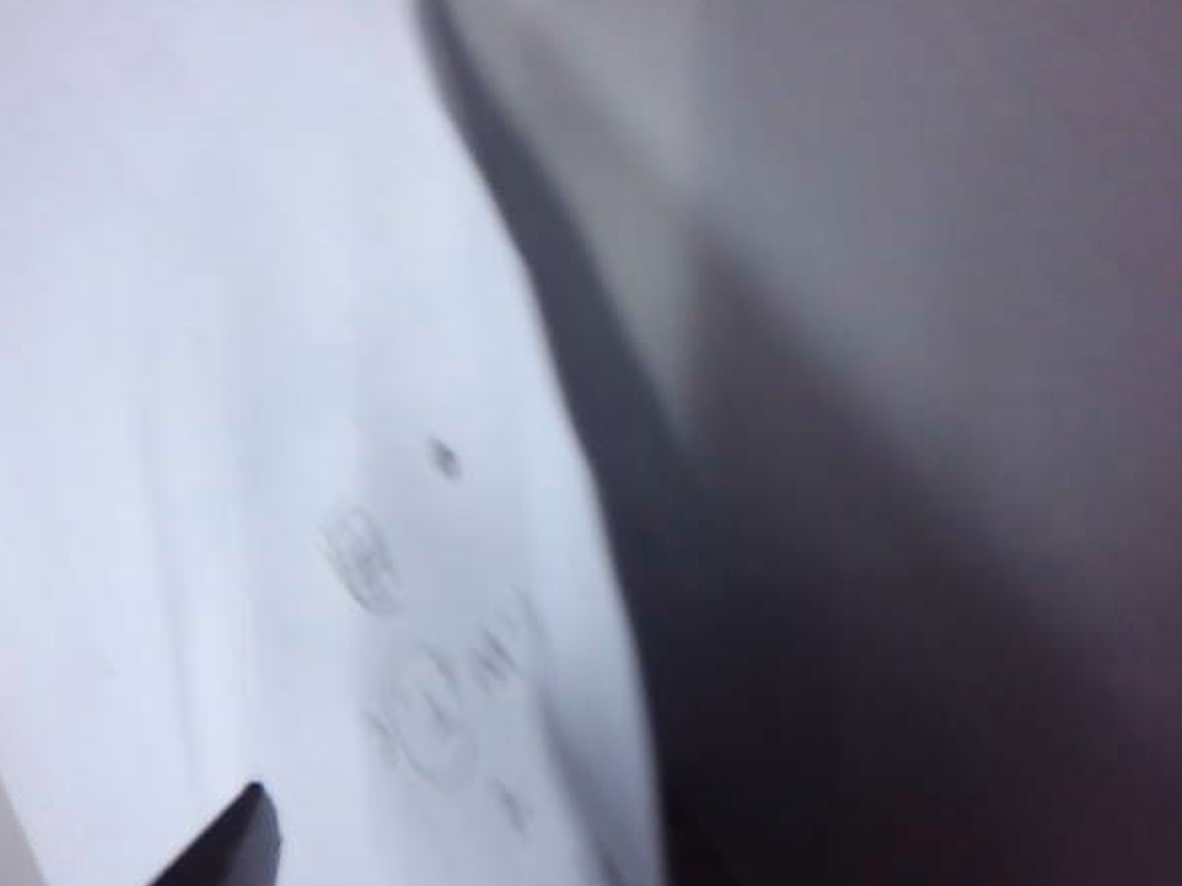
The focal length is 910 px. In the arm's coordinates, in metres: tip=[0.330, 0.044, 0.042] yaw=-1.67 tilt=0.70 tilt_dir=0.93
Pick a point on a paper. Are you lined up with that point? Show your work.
Paper: at (198, 359)
Going straight down, the gripper lands at: (545, 735)
Offset right in the picture: about -0.063 m
Offset up in the picture: about 0.038 m
Picture right, in the arm's axes = (cos(yaw), sin(yaw)) = (cos(-1.67), sin(-1.67)) = (-0.099, -0.995)
Picture up, in the arm's axes = (-sin(yaw), cos(yaw)) = (0.995, -0.099)
Move = offset right * picture right + offset up * picture up = -0.063 * (-0.099, -0.995) + 0.038 * (0.995, -0.099) = (0.044, 0.059) m
Target = tip + move = (0.330, 0.044) + (0.044, 0.059) = (0.374, 0.103) m
Distance to move = sqrt(0.044^2 + 0.059^2) = 0.074 m
Lined up (within 0.02 m)? 0.074 >= 0.02, so no
